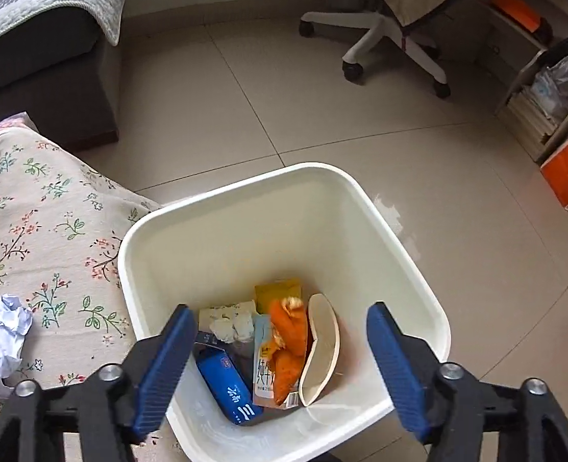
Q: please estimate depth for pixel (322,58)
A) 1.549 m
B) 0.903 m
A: B
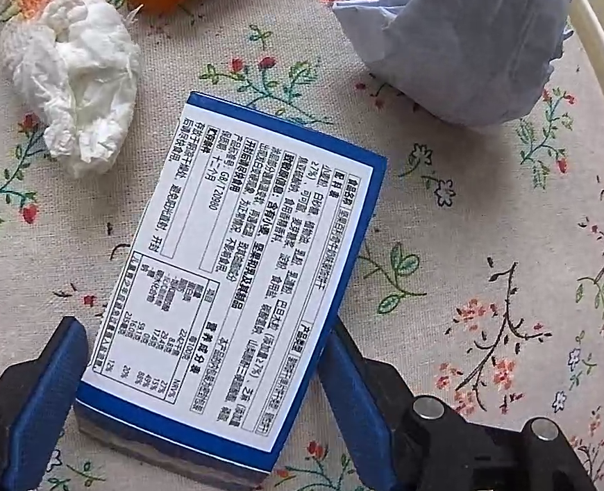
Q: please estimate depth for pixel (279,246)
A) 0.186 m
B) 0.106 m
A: B
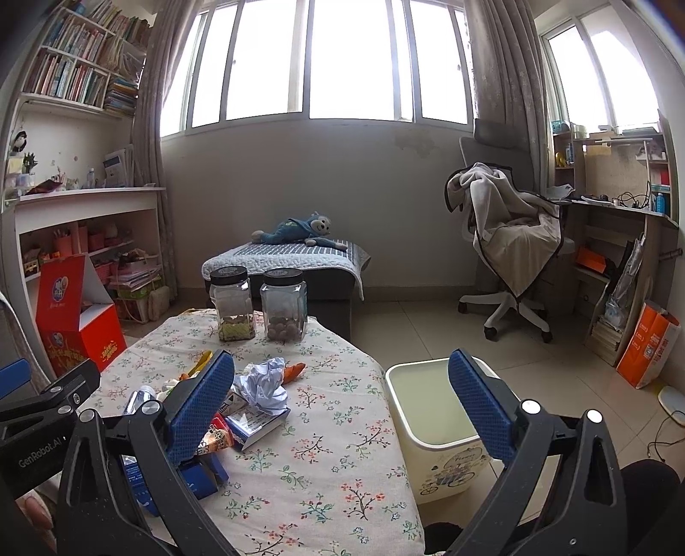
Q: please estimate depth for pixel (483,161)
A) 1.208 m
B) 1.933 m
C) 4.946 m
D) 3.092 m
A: A
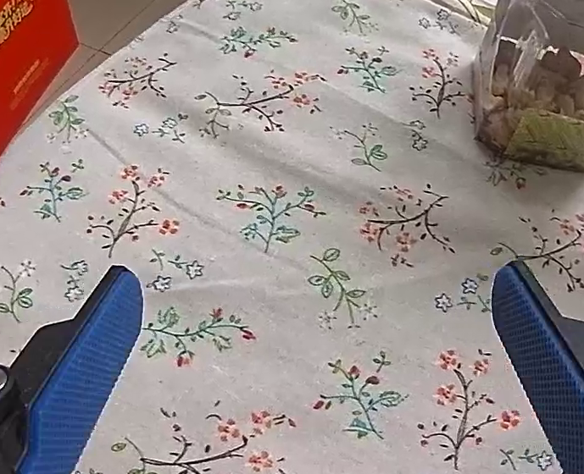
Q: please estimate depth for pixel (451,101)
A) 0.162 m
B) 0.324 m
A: B
